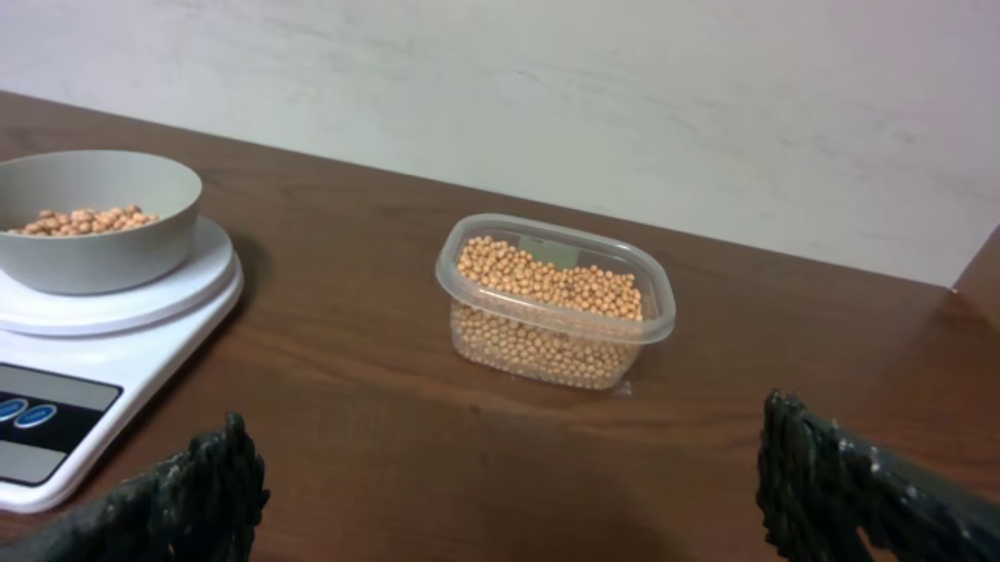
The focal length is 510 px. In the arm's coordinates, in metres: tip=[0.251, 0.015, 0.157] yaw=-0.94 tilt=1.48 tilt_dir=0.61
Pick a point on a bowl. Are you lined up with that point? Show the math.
Bowl: at (105, 263)
Spot straight below the gripper: below the picture
Gap right in the picture ≈ -0.202 m
Gap up in the picture ≈ 0.177 m
Picture right, in the arm's axes = (cos(yaw), sin(yaw)) = (cos(-0.94), sin(-0.94)) = (0.590, -0.808)
Picture up, in the arm's axes = (-sin(yaw), cos(yaw)) = (0.808, 0.590)
Move = gap right × picture right + gap up × picture up = -0.202 × (0.590, -0.808) + 0.177 × (0.808, 0.590) = (0.024, 0.268) m
Target = tip + move = (0.251, 0.015) + (0.024, 0.268) = (0.275, 0.283) m
Distance to move = √(0.024² + 0.268²) = 0.269 m
Lined up (within 0.02 m)? 0.269 ≥ 0.02, so no
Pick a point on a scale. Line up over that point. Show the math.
Scale: at (96, 348)
Spot straight below the gripper: below the picture
Gap right in the picture ≈ -0.203 m
Gap up in the picture ≈ 0.157 m
Picture right, in the arm's axes = (cos(yaw), sin(yaw)) = (cos(-0.94), sin(-0.94)) = (0.590, -0.808)
Picture up, in the arm's axes = (-sin(yaw), cos(yaw)) = (0.808, 0.590)
Move = gap right × picture right + gap up × picture up = -0.203 × (0.590, -0.808) + 0.157 × (0.808, 0.590) = (0.007, 0.257) m
Target = tip + move = (0.251, 0.015) + (0.007, 0.257) = (0.258, 0.272) m
Distance to move = √(0.007² + 0.257²) = 0.257 m
Lined up to begin with (within 0.02 m)? 0.257 ≥ 0.02, so no
